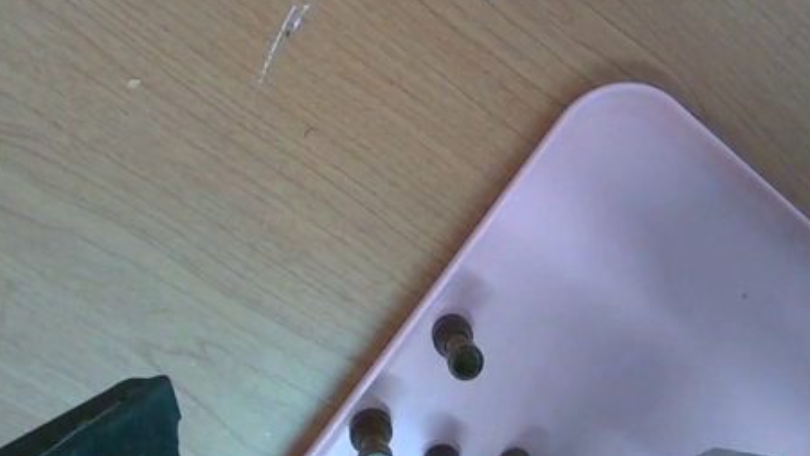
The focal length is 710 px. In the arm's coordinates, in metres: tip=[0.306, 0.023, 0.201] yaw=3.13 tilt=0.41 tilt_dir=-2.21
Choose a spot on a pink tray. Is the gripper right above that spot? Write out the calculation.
Pink tray: pixel (663, 316)
Where the gripper would land: (385, 208)
Offset right in the picture ≈ 0.120 m
Offset up in the picture ≈ -0.052 m
Picture right, in the arm's axes = (cos(yaw), sin(yaw)) = (cos(3.13), sin(3.13)) = (-1.000, 0.012)
Picture up, in the arm's axes = (-sin(yaw), cos(yaw)) = (-0.012, -1.000)
Move = offset right × picture right + offset up × picture up = 0.120 × (-1.000, 0.012) + (-0.052) × (-0.012, -1.000) = (-0.119, 0.053) m
Target = tip + move = (0.306, 0.023) + (-0.119, 0.053) = (0.187, 0.076) m
Distance to move = √((-0.119)² + 0.053²) = 0.130 m
Lined up (within 0.02 m)? 0.130 ≥ 0.02, so no
